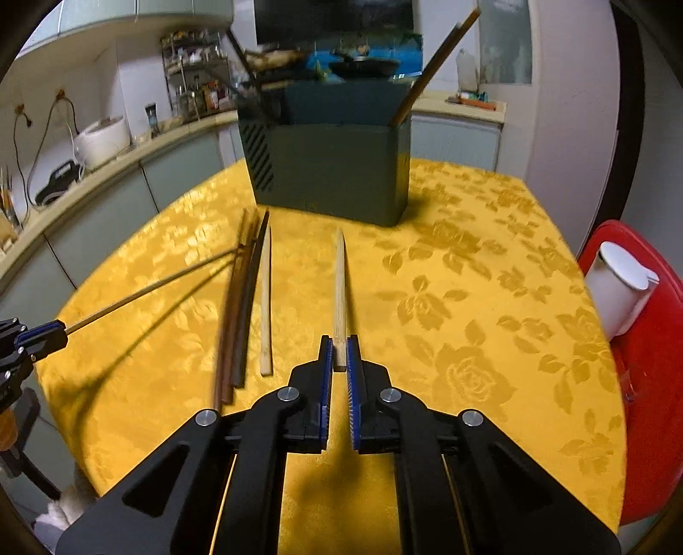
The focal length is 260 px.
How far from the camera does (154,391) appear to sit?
0.151 metres

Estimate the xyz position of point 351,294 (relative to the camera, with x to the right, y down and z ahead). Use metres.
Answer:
(0.010, 0.012, 0.219)

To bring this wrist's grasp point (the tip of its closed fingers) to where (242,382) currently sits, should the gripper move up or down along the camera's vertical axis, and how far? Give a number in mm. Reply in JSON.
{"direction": "down", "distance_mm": 32}

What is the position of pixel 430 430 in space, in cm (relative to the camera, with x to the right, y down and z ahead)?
(2.3, 3.8, 5.5)

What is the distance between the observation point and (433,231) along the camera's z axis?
0.922 feet

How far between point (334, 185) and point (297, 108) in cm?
11.7

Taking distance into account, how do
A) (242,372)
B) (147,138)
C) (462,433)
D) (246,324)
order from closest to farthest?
(462,433)
(242,372)
(246,324)
(147,138)

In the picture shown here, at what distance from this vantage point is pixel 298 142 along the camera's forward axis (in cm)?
26.3

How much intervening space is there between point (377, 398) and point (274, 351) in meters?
0.126

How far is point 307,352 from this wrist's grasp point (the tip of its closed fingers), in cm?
5.7

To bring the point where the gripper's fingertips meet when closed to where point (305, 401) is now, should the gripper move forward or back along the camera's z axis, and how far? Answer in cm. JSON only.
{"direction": "back", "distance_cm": 6.2}

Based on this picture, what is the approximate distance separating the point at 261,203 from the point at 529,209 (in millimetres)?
415

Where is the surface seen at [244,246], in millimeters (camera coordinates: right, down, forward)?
(-107, -38, 282)

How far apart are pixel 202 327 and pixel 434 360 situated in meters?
0.184

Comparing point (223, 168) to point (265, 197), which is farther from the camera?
point (223, 168)

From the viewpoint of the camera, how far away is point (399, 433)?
0.187 feet

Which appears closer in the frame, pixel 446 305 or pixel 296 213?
pixel 446 305

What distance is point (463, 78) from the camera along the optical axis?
90.2cm

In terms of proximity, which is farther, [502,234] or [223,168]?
[223,168]

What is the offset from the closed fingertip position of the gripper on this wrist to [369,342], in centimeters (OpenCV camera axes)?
(2.0, 0.8, 5.3)

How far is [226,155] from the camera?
1.062 m

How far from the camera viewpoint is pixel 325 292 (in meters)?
0.222

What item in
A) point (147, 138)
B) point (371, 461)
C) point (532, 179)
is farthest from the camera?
point (147, 138)

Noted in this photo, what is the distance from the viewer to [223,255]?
0.274 metres

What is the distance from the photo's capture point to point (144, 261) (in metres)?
0.285

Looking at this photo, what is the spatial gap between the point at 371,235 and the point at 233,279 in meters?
0.151

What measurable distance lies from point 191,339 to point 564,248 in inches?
16.99
